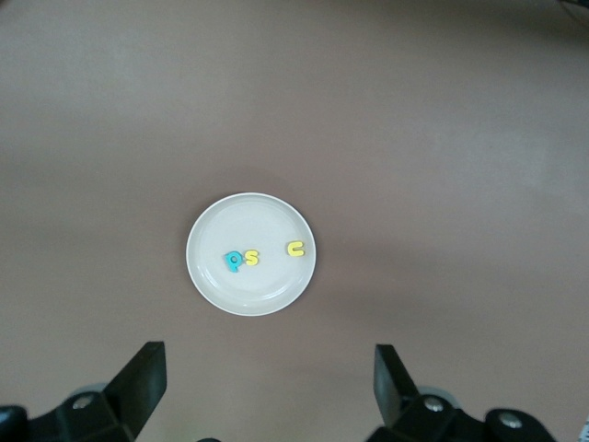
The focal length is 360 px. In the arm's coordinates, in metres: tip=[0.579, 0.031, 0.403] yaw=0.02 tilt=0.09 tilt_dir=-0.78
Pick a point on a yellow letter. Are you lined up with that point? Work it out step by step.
Yellow letter: pixel (252, 253)
Going straight down, the gripper lands at: (271, 215)
Offset right in the picture ≈ -0.031 m
Offset up in the picture ≈ -0.061 m
Picture right, in the arm's axes = (cos(yaw), sin(yaw)) = (cos(0.02), sin(0.02)) = (1.000, 0.020)
Picture up, in the arm's axes = (-sin(yaw), cos(yaw)) = (-0.020, 1.000)
Move = offset right × picture right + offset up × picture up = -0.031 × (1.000, 0.020) + (-0.061) × (-0.020, 1.000) = (-0.030, -0.062) m
Goal = tip + move = (0.579, 0.031) + (-0.030, -0.062) = (0.549, -0.031) m
Length of the move = √((-0.030)² + (-0.062)²) = 0.069 m
Lined up (within 0.02 m)? 0.069 ≥ 0.02, so no
